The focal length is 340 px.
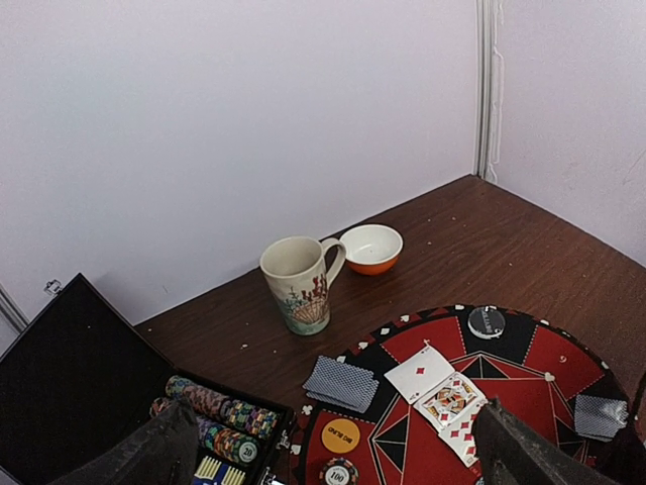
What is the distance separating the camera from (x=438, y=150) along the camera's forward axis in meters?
0.81

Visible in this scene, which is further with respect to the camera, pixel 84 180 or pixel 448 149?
pixel 448 149

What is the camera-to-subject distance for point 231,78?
499 mm

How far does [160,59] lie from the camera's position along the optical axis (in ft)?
1.39

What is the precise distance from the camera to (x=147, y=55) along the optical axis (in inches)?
16.19

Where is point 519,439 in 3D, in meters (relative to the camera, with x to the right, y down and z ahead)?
(0.046, 0.046, 0.067)

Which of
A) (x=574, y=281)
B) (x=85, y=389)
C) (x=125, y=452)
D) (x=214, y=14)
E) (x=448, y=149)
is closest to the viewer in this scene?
(x=125, y=452)

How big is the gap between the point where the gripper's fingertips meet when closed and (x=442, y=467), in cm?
34.3

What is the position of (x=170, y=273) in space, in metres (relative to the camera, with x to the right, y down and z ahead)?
(-0.314, 0.041, 0.603)

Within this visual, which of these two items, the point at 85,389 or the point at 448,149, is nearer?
the point at 85,389

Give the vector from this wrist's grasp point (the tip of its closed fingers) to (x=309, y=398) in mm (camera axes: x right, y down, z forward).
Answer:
(-34, 151, 349)

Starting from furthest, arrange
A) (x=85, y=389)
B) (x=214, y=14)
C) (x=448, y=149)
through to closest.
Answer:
(x=448, y=149) → (x=214, y=14) → (x=85, y=389)

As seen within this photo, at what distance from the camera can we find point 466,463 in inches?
13.06

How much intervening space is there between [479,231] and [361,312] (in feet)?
1.10

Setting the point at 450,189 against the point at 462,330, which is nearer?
the point at 462,330

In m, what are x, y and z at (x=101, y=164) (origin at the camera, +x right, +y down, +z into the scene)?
(-0.375, -0.142, 0.450)

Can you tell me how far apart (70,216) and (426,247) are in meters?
0.67

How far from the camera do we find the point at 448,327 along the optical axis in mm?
503

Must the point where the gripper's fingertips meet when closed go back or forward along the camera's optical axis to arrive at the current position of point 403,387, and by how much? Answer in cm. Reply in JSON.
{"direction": "forward", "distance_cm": 33.7}

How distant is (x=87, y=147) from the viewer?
42.5cm

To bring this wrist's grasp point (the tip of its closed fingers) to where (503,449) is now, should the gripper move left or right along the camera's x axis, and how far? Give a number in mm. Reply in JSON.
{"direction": "right", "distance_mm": 45}

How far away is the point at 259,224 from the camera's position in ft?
2.16

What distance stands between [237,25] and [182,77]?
0.12m

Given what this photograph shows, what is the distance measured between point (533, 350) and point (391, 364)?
222mm

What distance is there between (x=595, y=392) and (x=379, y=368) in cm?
33.0

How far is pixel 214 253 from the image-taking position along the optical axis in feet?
2.09

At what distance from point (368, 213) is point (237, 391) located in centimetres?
51.1
